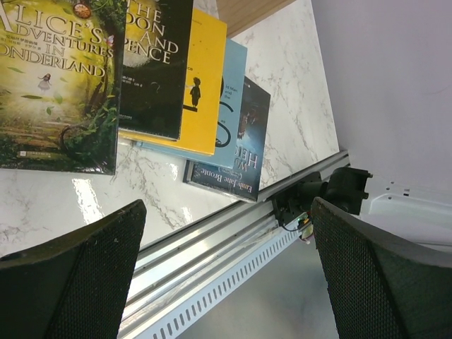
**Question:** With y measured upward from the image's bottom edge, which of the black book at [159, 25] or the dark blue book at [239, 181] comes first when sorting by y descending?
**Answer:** the black book

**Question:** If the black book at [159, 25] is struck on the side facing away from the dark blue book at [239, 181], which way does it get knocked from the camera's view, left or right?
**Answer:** right

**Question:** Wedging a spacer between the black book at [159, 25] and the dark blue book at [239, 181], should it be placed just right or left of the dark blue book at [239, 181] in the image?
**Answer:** left

